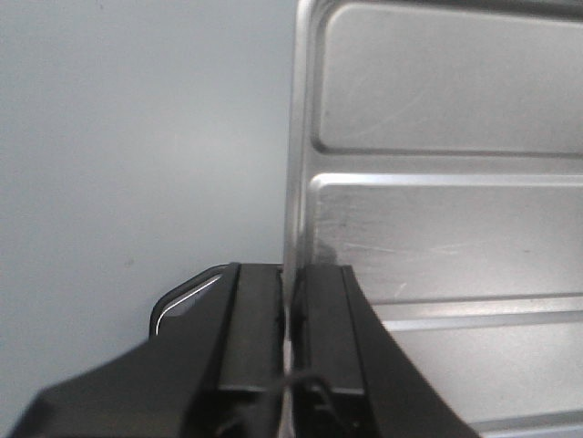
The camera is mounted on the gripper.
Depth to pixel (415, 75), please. Around 0.129 m
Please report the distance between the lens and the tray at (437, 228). Around 0.139 m
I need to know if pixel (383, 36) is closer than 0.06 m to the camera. No
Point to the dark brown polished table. I can't answer that: there isn't a dark brown polished table in the photo.
